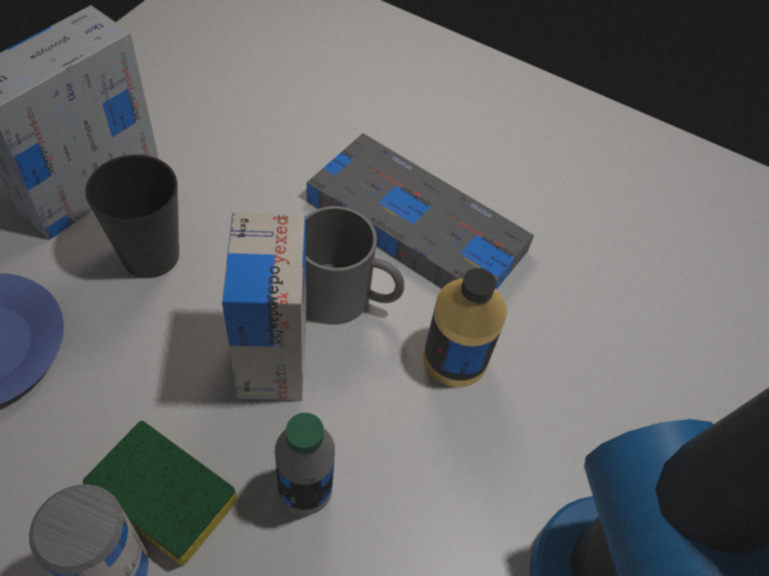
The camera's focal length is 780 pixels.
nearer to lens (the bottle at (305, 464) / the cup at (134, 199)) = the bottle
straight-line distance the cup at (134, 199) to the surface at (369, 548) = 43.4 cm
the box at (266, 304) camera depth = 62.9 cm
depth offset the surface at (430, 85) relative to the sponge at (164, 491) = 37.1 cm
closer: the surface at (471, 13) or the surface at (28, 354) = the surface at (28, 354)
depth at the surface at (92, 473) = 68.6 cm
